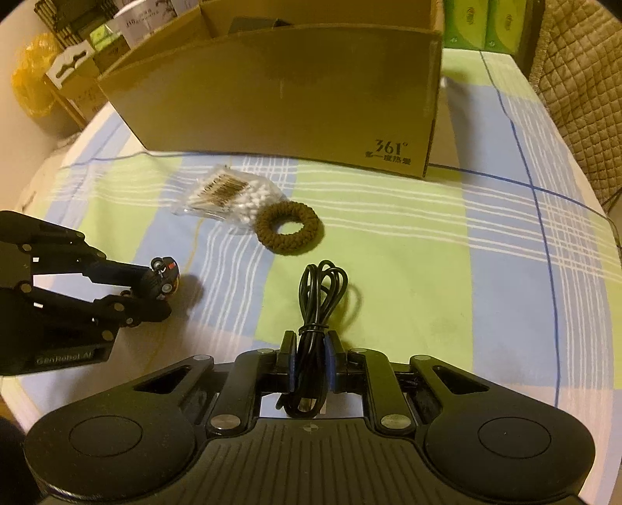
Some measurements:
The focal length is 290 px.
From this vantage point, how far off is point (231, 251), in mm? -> roughly 225 millimetres
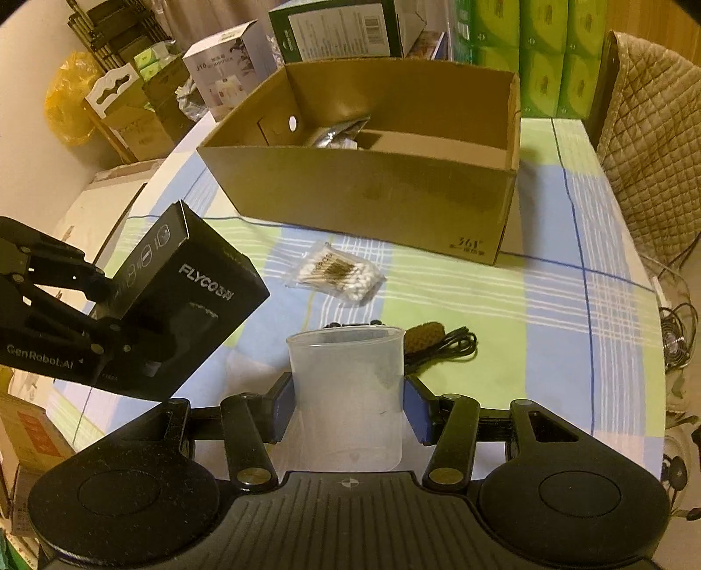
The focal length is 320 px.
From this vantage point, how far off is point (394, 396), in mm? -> roughly 130 millimetres
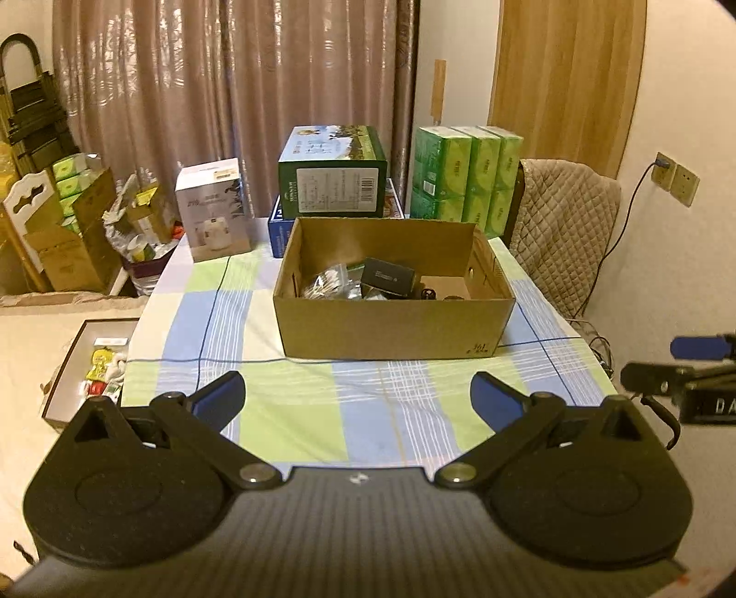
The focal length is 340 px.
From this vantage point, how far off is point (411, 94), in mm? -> roughly 1361 millimetres
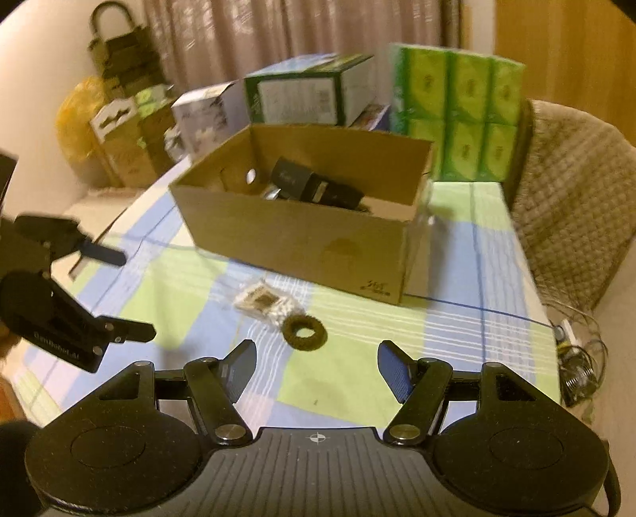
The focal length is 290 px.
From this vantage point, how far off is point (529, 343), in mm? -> roughly 293 millimetres
